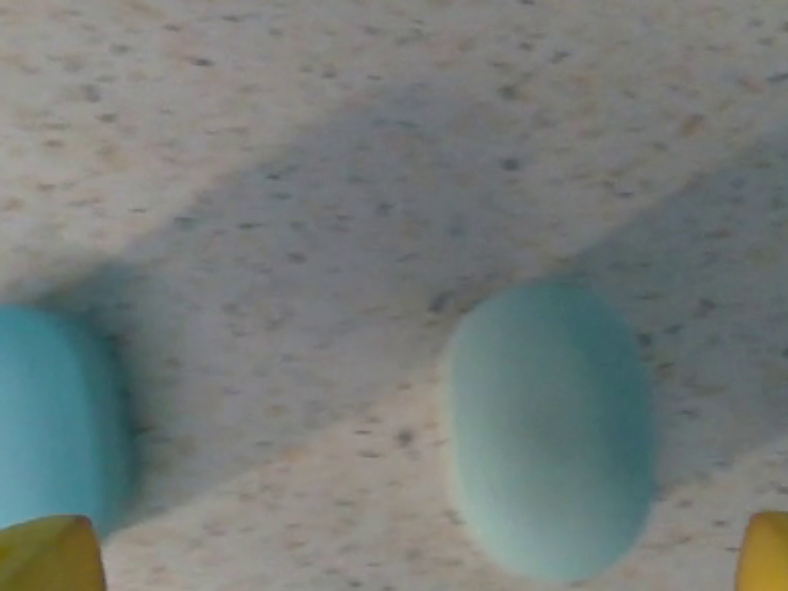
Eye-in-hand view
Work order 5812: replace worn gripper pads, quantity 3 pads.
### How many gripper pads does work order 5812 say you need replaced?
The work order calls for 3 pads.

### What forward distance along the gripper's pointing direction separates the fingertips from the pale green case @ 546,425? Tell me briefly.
I'd say 2.3 inches.

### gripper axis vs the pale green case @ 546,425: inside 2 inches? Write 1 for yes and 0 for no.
1

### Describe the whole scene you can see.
Two smooth, rounded blue-green objects rest on a pale speckled surface, one right of centre and one cut off by the left edge. Each casts a long shadow toward the upper right. Yellow tips, probably my gripper's fingers, show at the two bottom corners.

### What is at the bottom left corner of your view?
It looks like the yellow tip of one of my gripper's fingers.

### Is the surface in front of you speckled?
Yes, it is.

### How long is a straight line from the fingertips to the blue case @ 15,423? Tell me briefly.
4.1 inches from the fingertips.

